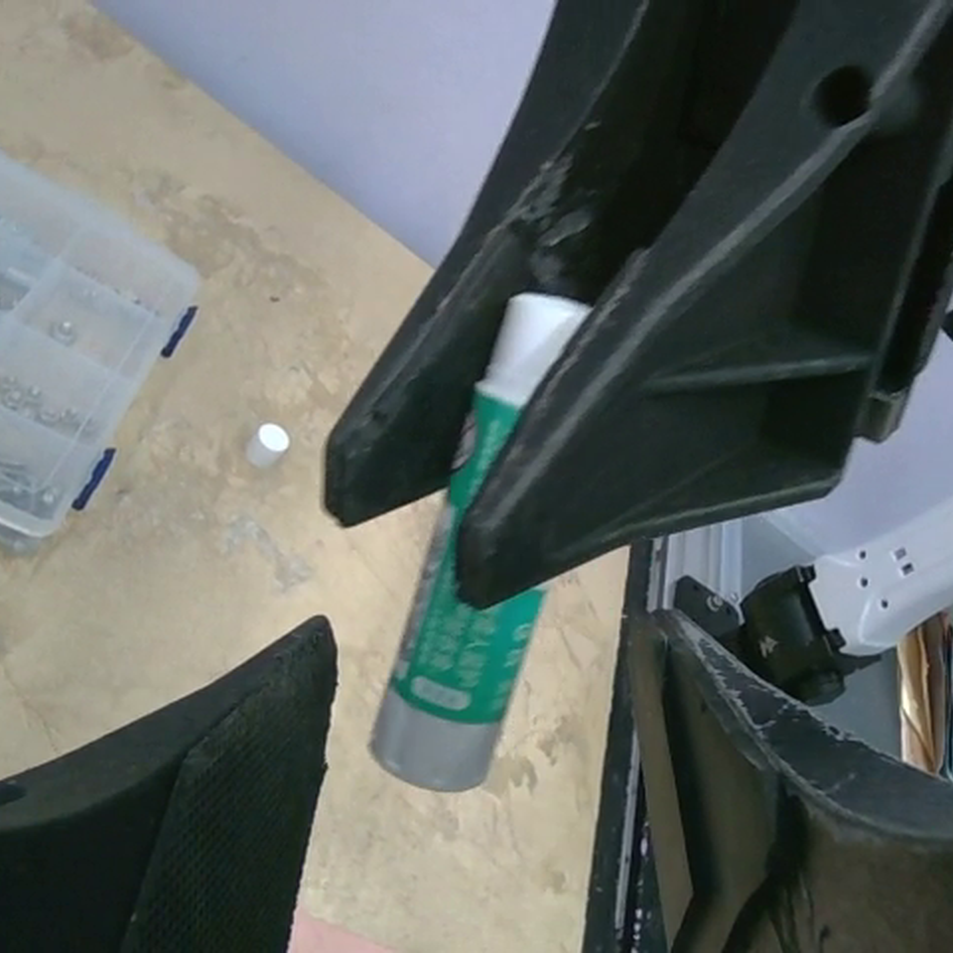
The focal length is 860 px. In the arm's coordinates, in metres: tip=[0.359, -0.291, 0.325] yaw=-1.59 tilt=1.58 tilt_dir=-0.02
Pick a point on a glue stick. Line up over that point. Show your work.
Glue stick: at (463, 644)
Where the gripper would land: (497, 623)
Error right in the picture ≈ -0.015 m
Error up in the picture ≈ -0.016 m
Picture right, in the arm's axes = (cos(yaw), sin(yaw)) = (cos(-1.59), sin(-1.59)) = (-0.019, -1.000)
Picture up, in the arm's axes = (-sin(yaw), cos(yaw)) = (1.000, -0.019)
Move = error right · picture right + error up · picture up = -0.015 · (-0.019, -1.000) + (-0.016) · (1.000, -0.019) = (-0.016, 0.015) m
Goal = tip + move = (0.359, -0.291) + (-0.016, 0.015) = (0.343, -0.276) m
Distance to move = √((-0.016)² + 0.015²) = 0.022 m
Lined up to begin with (within 0.02 m)? 0.022 ≥ 0.02, so no
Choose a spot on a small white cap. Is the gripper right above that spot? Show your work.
Small white cap: at (269, 441)
Where the gripper would land: (497, 623)
Error right in the picture ≈ 0.014 m, ignoring height (the point only appears left of the landing spot because of the viewpoint)
Error up in the picture ≈ 0.280 m
Picture right, in the arm's axes = (cos(yaw), sin(yaw)) = (cos(-1.59), sin(-1.59)) = (-0.019, -1.000)
Picture up, in the arm's axes = (-sin(yaw), cos(yaw)) = (1.000, -0.019)
Move = error right · picture right + error up · picture up = 0.014 · (-0.019, -1.000) + 0.280 · (1.000, -0.019) = (0.280, -0.019) m
Goal = tip + move = (0.359, -0.291) + (0.280, -0.019) = (0.639, -0.310) m
Distance to move = √(0.280² + (-0.019)²) = 0.281 m
Lined up (within 0.02 m)? 0.281 ≥ 0.02, so no
